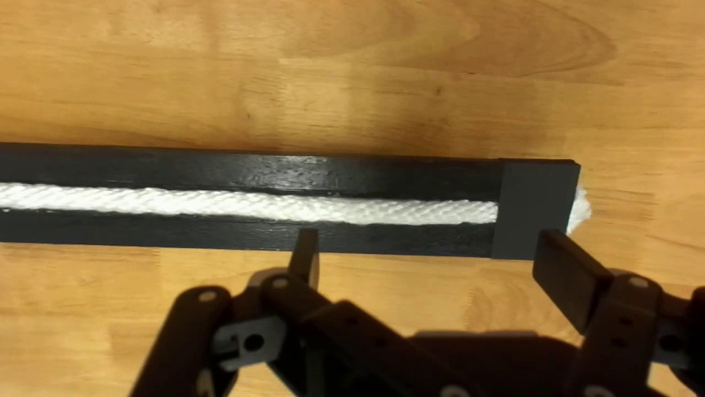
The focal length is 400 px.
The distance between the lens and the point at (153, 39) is 11.5 in.
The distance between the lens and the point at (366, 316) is 3.7 in.
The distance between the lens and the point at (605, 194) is 12.6 in.
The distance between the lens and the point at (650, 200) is 12.7 in.
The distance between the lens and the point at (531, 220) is 10.7 in.
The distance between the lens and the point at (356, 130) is 12.2 in.
